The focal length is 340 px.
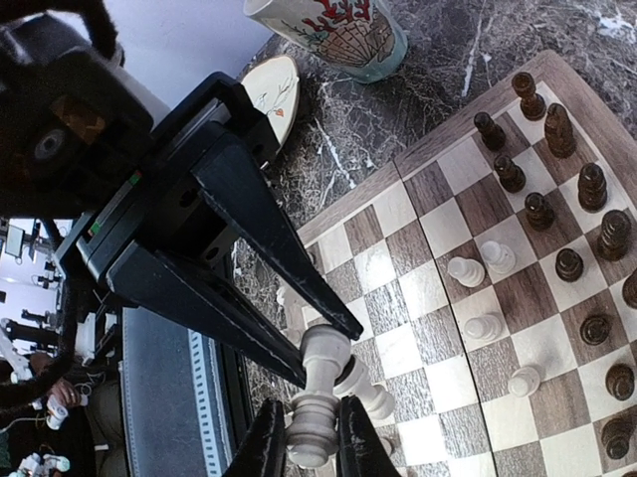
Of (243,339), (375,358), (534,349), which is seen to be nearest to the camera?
(243,339)

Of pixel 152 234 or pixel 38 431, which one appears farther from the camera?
pixel 38 431

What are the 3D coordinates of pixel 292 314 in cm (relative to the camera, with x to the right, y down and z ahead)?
(-1.4, 6.3, 28.3)

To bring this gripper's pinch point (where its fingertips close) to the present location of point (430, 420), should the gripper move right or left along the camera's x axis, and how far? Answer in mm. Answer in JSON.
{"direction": "right", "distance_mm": 73}

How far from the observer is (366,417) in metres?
0.078

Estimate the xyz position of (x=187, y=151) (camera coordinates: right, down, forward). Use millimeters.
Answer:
(-41, -30, 108)

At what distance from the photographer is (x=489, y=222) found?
0.180 m

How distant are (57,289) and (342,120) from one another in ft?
12.752

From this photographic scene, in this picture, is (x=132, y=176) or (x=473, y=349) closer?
(x=132, y=176)

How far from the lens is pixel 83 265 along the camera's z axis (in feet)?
0.377

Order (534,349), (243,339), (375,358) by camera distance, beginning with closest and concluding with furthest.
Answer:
(243,339) < (534,349) < (375,358)

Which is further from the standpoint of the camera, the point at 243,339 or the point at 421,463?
the point at 421,463

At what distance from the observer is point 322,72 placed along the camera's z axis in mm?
376

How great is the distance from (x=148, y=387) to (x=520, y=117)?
66.2 centimetres

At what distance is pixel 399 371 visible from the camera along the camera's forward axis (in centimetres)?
20.2

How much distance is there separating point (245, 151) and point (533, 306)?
16.0 centimetres

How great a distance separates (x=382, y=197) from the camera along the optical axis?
0.243m

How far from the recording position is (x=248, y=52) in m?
0.576

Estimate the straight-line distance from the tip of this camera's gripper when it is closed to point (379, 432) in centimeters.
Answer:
13.9

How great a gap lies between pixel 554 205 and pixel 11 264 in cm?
407.4

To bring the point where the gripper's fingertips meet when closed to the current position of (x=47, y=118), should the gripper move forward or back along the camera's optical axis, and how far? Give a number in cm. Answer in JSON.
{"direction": "back", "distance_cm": 5.0}

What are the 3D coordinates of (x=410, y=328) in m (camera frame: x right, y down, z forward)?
(0.064, 0.056, 0.204)

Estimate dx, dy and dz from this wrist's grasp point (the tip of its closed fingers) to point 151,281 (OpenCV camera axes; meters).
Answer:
(-0.051, -0.038, 0.009)

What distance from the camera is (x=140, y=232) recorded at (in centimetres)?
10.7

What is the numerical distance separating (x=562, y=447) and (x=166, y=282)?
19.8 cm

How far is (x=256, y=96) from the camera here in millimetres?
456
